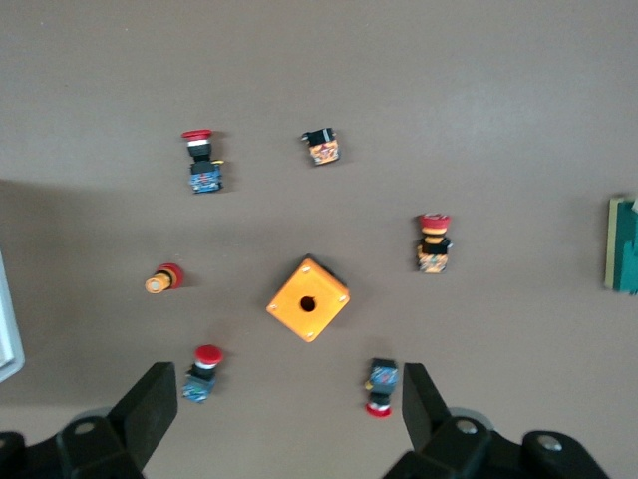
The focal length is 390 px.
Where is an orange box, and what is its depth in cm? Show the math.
Location: (313, 296)
Opposite edges: (288, 327), (331, 274)
Apparent size = sqrt((331 - 288)^2 + (327 - 274)^2) = 68 px
Real size: about 8.5 cm
Depth = focal length * real size / apparent size = 390 * 8.5 / 68 = 48.8 cm
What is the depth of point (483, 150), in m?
0.494
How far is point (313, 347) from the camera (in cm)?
55.9
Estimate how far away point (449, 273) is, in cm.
52.9
